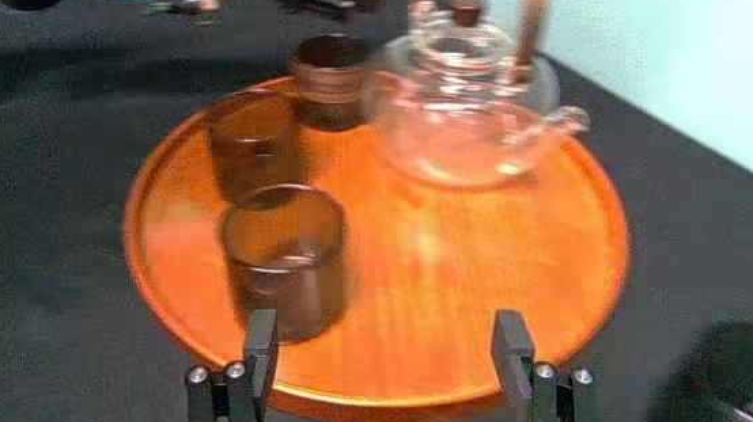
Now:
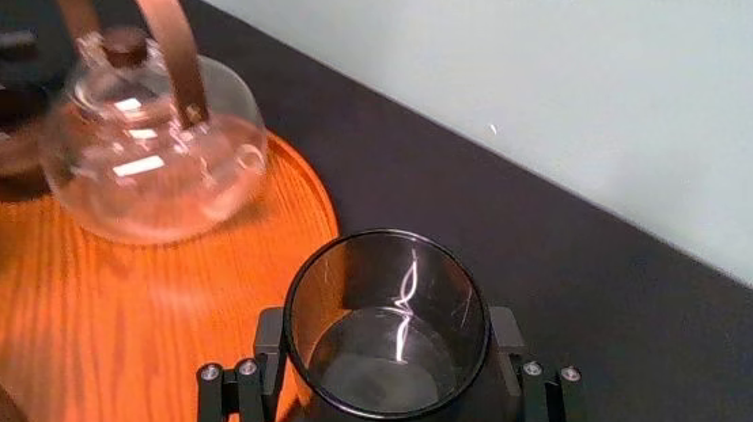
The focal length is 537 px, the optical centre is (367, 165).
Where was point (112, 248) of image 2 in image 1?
[406, 181]
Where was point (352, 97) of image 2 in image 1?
[615, 104]
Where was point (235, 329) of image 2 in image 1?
[516, 268]
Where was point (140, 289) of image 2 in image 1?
[429, 218]
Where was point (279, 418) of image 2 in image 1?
[572, 345]
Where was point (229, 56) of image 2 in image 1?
hidden
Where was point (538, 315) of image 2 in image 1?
out of view
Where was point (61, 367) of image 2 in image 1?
[367, 260]
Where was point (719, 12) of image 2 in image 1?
out of view
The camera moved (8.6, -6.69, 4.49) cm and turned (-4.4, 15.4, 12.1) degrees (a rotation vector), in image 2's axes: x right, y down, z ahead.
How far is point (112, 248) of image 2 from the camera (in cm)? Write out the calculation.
Same point in image 1: (406, 181)
Lens distortion: small
With the camera's turn undone = (406, 181) rotated by (4.4, -15.4, -12.1) degrees = (259, 147)
Disparity in x = 259 − 112 = 147 px
Pixels from centre = 259 − 367 = -108 px
Depth = (focal length × move right − pixels from centre × move ahead) / disparity = (537 × 8.6 − (-108) × 4.49) / 147 = (4618.2 − (-484.92)) / 147 = 5103.12 / 147 = 34.7 cm
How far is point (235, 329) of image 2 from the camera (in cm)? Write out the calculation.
Same point in image 1: (516, 268)
Lens distortion: small
With the camera's turn undone = (516, 268) rotated by (4.4, -15.4, -12.1) degrees = (381, 206)
Disparity in x = 381 − 235 = 146 px
Pixels from centre = 381 − 367 = 14 px
Depth = (focal length × move right − pixels from centre × move ahead) / disparity = (537 × 8.6 − 14 × 4.49) / 146 = (4618.2 − 62.86) / 146 = 4555.34 / 146 = 31.2 cm
